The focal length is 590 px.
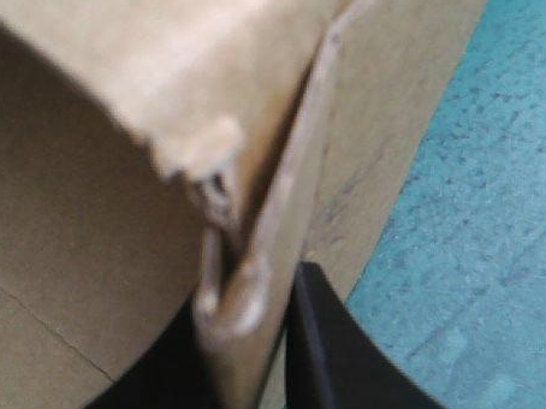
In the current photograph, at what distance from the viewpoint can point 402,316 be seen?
0.785 feet

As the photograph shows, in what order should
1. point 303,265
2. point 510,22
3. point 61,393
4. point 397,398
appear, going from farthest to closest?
1. point 510,22
2. point 61,393
3. point 303,265
4. point 397,398

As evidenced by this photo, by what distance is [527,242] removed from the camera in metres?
0.247

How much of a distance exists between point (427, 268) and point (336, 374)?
0.172m

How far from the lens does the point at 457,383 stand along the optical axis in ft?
0.754

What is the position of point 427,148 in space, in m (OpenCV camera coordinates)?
(0.068, -0.025, 0.264)

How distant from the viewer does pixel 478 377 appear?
0.756 feet

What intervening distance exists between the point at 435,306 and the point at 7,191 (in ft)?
0.560

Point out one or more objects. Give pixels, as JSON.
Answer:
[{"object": "box", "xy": [52, 247]}]

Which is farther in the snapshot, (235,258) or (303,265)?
(303,265)

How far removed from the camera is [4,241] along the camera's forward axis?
223 mm

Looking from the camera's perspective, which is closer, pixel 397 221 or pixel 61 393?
pixel 61 393

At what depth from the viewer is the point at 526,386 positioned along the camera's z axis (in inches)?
9.00

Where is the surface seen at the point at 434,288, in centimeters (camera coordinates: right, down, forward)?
(6.4, 3.3, 24.3)

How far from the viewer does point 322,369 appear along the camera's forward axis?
83 millimetres

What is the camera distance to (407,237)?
251mm

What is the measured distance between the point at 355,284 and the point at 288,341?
0.418 ft
